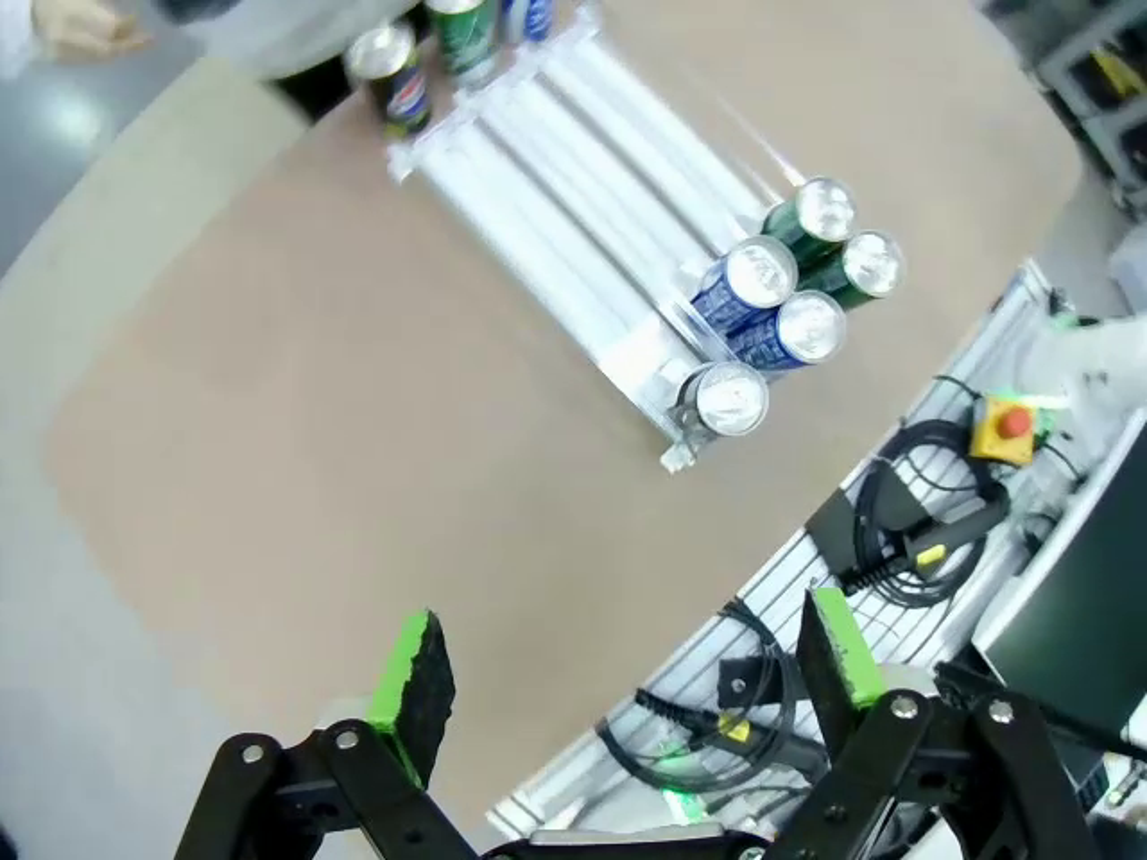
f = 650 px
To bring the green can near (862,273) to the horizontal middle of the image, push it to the left.
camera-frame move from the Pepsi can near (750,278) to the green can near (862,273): 9.0 centimeters right, 1.0 centimeters up and 0.4 centimeters forward
